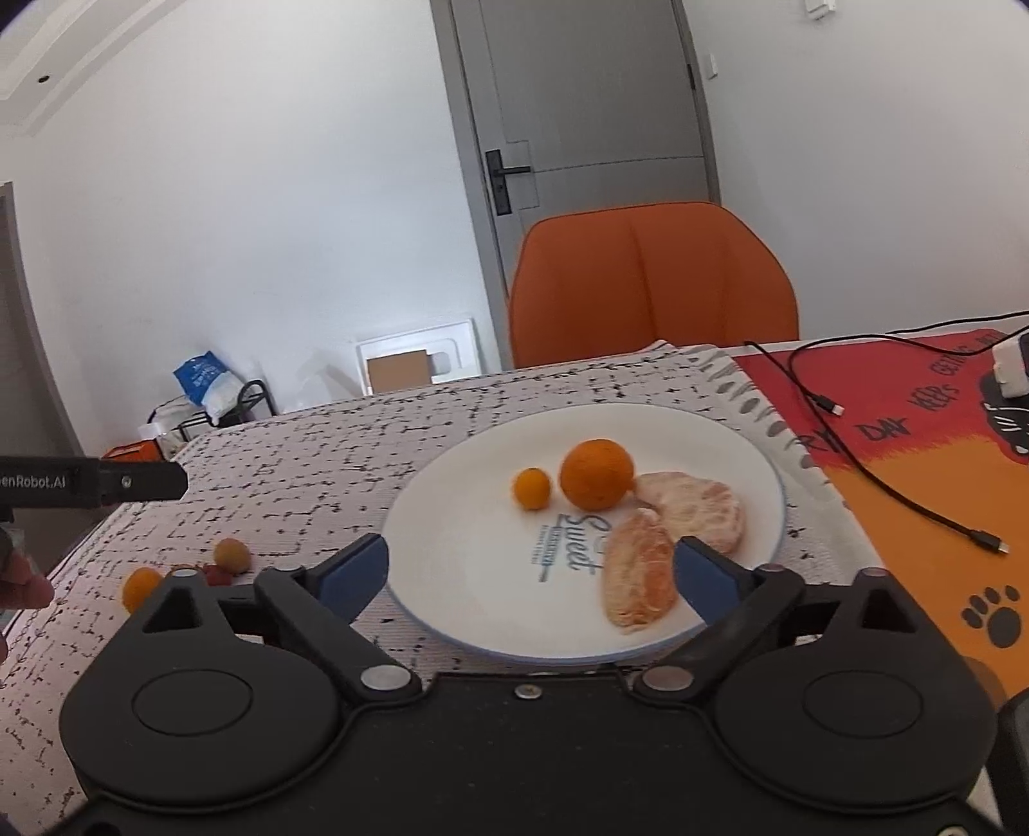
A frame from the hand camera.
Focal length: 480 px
From the camera, how far is the white plate seen at (464, 566)? Answer: 25.1 centimetres
From the camera, how far is the small orange fruit seen at (532, 489)? Answer: 28.3 centimetres
From the camera, how far is the red-orange mat seen at (914, 451)? Answer: 27.0 centimetres
Check whether the width of the small orange fruit seen at (532, 489) is under 5.2 centimetres. (Y/N) Answer: Y
